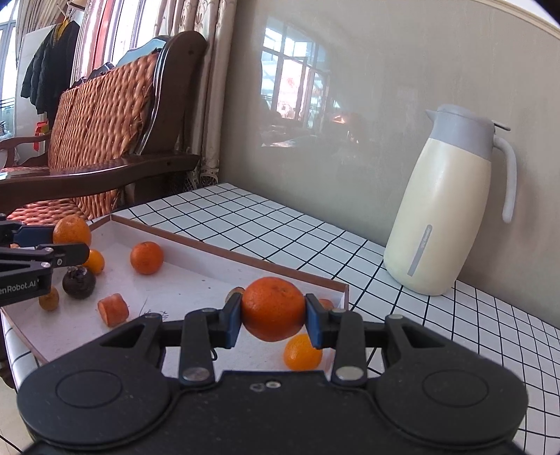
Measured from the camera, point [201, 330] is 8.0 cm away.
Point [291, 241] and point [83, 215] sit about 77.1 cm from each other.
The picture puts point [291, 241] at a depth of 43.8 cm.
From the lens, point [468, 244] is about 30.4 cm away.
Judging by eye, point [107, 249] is 32.4 cm from the camera.
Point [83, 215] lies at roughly 74.8 cm from the camera.
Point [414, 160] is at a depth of 42.2 cm.
